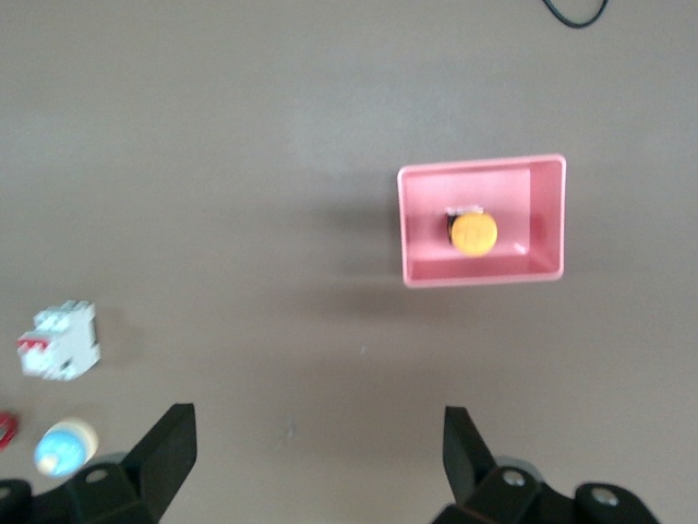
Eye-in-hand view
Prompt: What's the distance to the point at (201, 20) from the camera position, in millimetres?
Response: 429 millimetres

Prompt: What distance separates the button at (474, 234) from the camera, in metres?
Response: 0.366 metres

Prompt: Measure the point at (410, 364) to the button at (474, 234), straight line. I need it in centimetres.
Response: 18.8 centimetres

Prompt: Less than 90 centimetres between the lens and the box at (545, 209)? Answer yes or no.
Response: yes

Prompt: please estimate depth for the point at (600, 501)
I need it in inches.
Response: 3.7 inches

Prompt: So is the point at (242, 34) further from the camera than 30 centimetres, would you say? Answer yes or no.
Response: yes

